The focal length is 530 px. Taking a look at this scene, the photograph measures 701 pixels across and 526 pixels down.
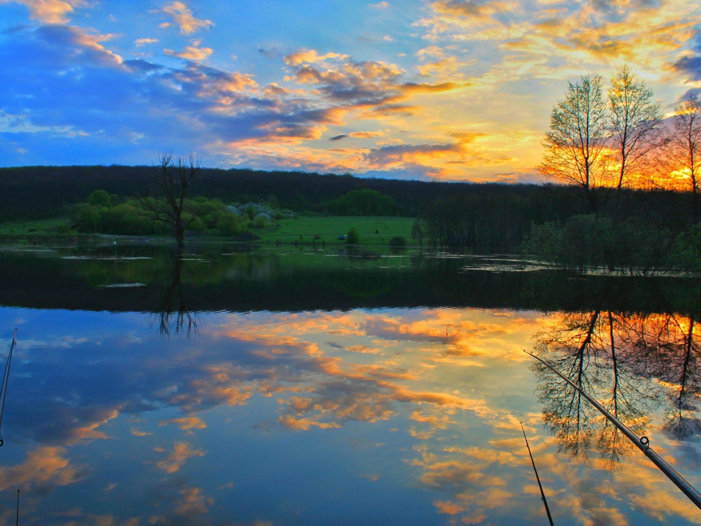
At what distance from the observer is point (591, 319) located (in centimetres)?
1375

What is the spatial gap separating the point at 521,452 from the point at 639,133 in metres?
30.9

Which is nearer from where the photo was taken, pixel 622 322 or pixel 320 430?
pixel 320 430

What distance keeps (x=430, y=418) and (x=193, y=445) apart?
2696mm

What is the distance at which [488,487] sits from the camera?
4.62 meters

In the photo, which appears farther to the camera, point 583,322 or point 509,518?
point 583,322

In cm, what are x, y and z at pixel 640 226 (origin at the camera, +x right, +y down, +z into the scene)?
(1503, -191, 2761)

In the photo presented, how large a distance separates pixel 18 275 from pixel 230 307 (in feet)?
40.0

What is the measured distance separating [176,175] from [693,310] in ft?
186

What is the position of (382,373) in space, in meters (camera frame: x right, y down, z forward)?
(0.48, 1.70, 8.15)

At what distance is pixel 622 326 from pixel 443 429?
28.8 ft

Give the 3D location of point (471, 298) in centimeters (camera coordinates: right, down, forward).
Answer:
(405, 120, 1774)

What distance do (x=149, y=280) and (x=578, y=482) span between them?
1875 cm

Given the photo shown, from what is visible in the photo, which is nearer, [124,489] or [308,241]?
[124,489]

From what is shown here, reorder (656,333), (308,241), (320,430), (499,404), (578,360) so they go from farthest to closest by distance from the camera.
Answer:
(308,241)
(656,333)
(578,360)
(499,404)
(320,430)

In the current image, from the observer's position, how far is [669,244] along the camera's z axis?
89.4 feet

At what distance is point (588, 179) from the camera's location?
32336 mm

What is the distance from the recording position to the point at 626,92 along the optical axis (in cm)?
3093

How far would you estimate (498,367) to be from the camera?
344 inches

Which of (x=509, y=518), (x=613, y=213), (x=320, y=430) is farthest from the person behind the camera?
(x=613, y=213)

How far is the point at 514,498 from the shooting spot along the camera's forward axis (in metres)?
4.48

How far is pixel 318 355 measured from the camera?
9230mm

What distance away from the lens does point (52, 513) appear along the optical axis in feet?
12.9
